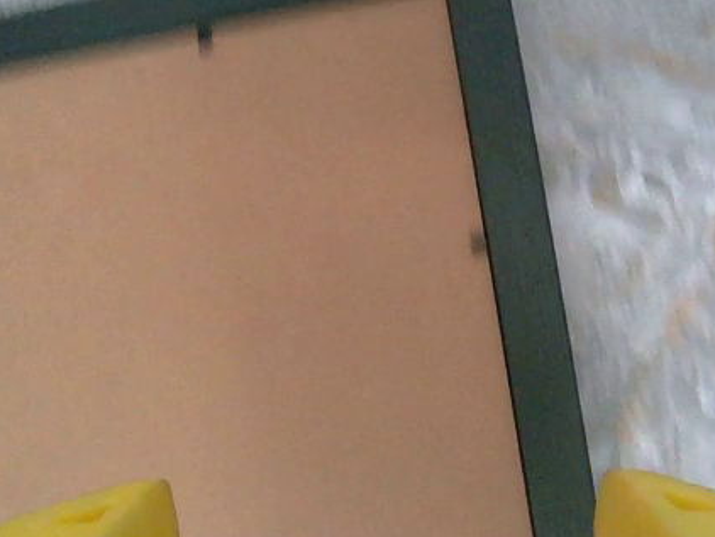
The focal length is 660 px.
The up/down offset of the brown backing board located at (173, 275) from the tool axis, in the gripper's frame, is 24 mm down.
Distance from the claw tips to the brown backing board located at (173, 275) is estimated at 140 mm.
